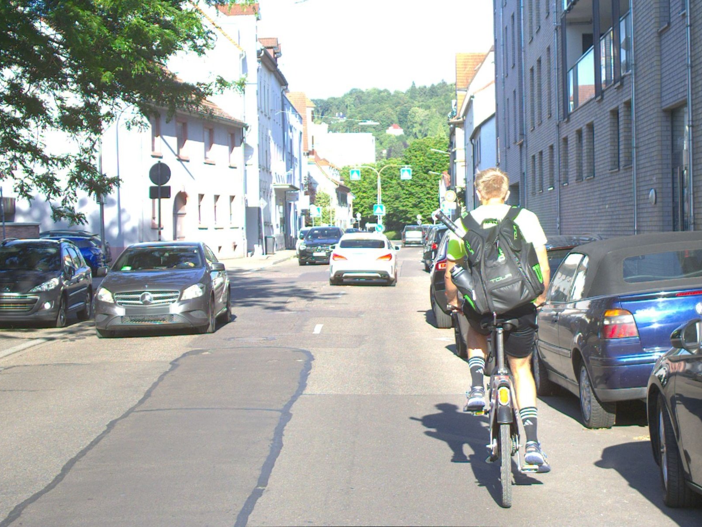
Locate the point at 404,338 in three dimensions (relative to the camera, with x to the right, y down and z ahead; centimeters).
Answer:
(77, 106, 2144)

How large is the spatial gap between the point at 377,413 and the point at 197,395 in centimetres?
226

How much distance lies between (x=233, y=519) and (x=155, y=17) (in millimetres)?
14350

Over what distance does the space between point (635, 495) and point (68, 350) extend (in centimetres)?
1315

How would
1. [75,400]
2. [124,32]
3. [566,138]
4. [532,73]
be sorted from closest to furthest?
[75,400], [124,32], [566,138], [532,73]

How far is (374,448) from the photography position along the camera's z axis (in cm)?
1067

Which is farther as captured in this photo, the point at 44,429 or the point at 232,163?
the point at 232,163

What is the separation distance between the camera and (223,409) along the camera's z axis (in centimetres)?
1297

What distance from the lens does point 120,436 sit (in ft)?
38.2

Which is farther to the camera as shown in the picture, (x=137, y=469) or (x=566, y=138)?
(x=566, y=138)

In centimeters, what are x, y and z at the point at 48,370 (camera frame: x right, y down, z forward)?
(-355, 125, 1770)

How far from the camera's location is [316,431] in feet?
38.0

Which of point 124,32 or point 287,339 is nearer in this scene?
point 287,339

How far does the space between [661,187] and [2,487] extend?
1909cm

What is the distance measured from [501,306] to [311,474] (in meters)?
2.28

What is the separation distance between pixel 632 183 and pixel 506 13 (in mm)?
39247

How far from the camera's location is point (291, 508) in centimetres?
845

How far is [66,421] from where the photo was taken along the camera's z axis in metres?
12.6

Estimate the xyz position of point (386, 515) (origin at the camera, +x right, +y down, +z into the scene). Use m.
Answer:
(0.19, 1.36, 8.20)

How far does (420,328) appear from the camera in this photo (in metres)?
23.9

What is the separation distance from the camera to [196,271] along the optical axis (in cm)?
2296

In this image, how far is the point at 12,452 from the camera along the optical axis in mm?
10908

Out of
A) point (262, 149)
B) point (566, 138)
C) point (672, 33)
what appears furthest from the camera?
point (262, 149)
